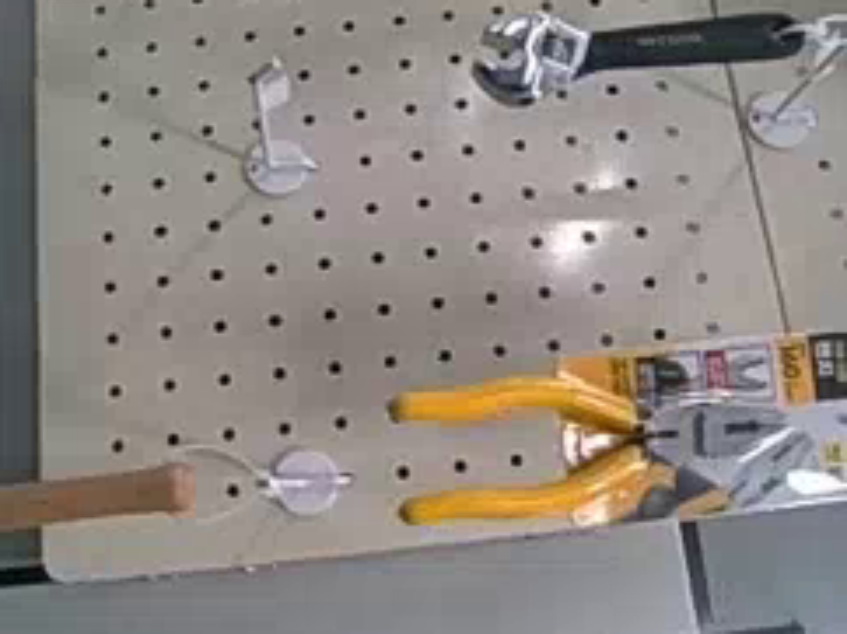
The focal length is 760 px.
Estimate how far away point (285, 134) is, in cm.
42.6
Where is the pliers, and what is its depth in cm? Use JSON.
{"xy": [691, 429], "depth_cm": 30.0}
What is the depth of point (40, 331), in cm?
40.5
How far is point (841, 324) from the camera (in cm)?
40.3
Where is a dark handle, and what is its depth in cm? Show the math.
Position in the image: (733, 40)
Edges: (591, 51), (800, 34)
Size in the image = √((800 − 591)² + (51 − 34)²) = 210 px
Physical size ≈ 9.5 cm
Depth = focal length × physical size ÷ size in the image = 760 × 9.5 ÷ 210 = 34.4 cm
